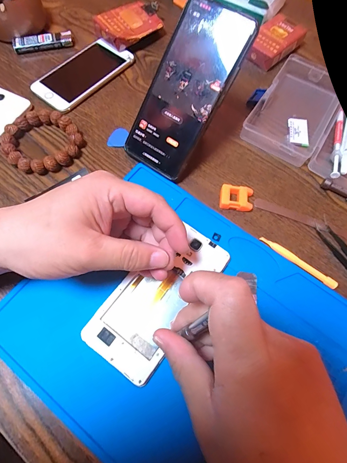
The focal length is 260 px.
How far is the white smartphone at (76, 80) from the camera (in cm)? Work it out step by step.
Edges: (47, 104), (127, 50)
Actual span across the view ~ 12.9 cm
Span in pixels = sqrt((127 - 47)**2 + (104 - 50)**2) = 97 px
Depth = focal length * actual span / span in pixels = 260 * 12.9 / 97 = 34.6 cm
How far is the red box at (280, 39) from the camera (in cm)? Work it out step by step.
Edges: (291, 21), (257, 66)
Actual span across the view ~ 8.2 cm
Span in pixels = sqrt((291 - 257)**2 + (66 - 21)**2) = 56 px
Depth = focal length * actual span / span in pixels = 260 * 8.2 / 56 = 38.1 cm
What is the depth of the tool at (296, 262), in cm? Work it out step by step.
Edges: (261, 237), (337, 287)
Actual span across the view ~ 9.1 cm
Span in pixels = sqrt((337 - 261)**2 + (287 - 237)**2) = 91 px
Depth = focal length * actual span / span in pixels = 260 * 9.1 / 91 = 26.0 cm
